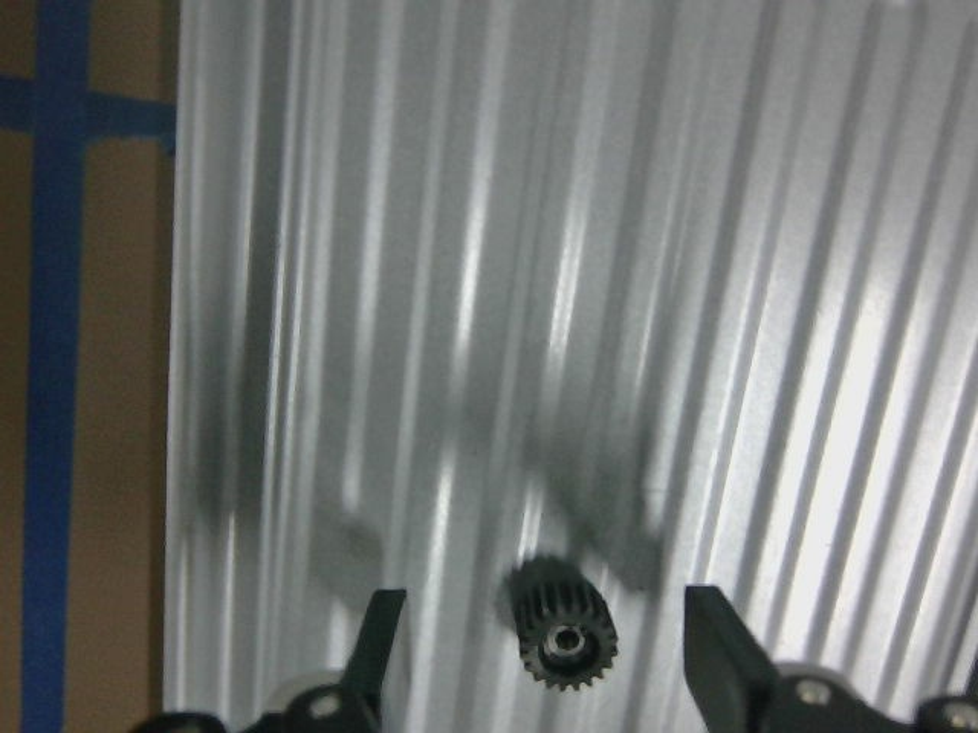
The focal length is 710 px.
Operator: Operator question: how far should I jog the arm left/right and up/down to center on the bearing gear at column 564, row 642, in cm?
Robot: That's 0.4 cm to the right and 0.4 cm down.
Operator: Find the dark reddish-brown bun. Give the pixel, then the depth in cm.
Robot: I'd need a view that shows the dark reddish-brown bun, and this one doesn't.
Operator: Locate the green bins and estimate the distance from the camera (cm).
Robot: I don't see any green bins in this image.
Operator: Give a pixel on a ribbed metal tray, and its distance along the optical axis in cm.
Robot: column 459, row 307, 14.8 cm
